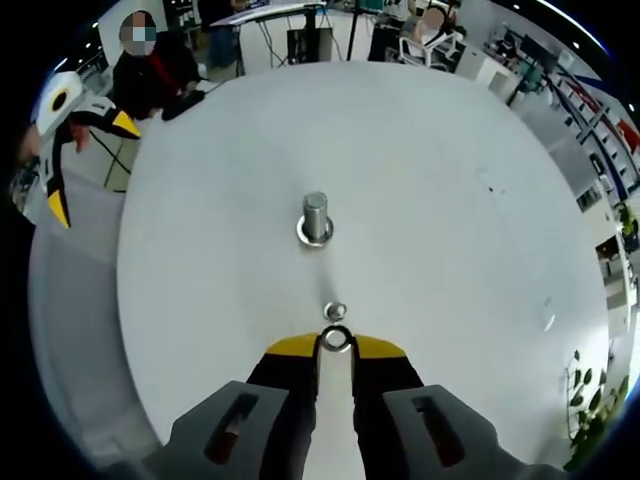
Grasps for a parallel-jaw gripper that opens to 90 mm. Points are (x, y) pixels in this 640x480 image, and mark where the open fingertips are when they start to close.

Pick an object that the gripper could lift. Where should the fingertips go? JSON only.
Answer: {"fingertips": [[292, 221], [338, 220]]}

